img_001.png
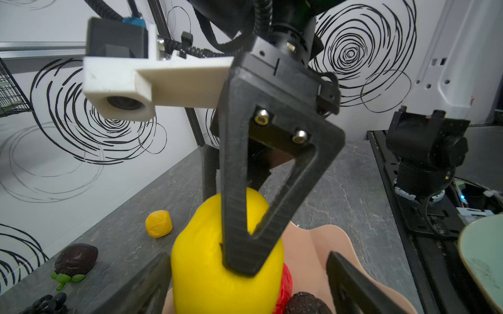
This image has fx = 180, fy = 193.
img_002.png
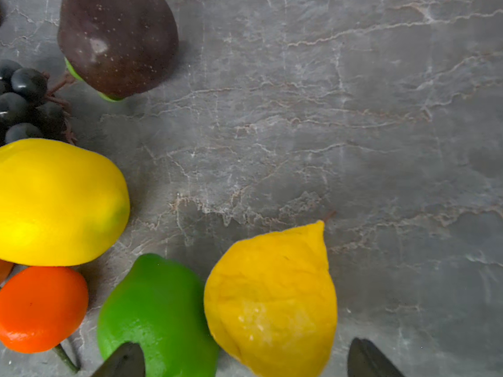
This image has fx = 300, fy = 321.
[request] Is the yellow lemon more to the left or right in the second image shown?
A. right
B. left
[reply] B
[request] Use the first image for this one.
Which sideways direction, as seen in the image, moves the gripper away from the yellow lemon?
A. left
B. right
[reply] B
